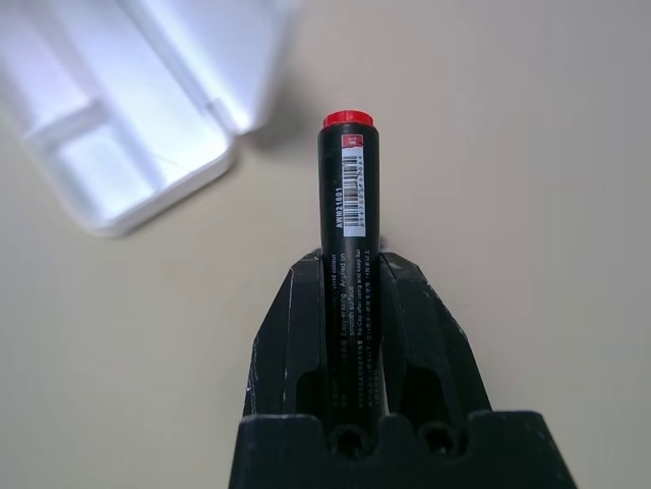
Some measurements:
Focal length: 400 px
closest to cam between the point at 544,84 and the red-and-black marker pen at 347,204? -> red-and-black marker pen at 347,204
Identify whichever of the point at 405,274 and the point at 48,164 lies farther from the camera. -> point at 48,164
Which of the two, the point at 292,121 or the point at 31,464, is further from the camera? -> point at 292,121
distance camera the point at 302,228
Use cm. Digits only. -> 22.0
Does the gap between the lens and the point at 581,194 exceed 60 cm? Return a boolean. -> false
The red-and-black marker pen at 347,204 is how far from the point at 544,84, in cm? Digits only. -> 23.8
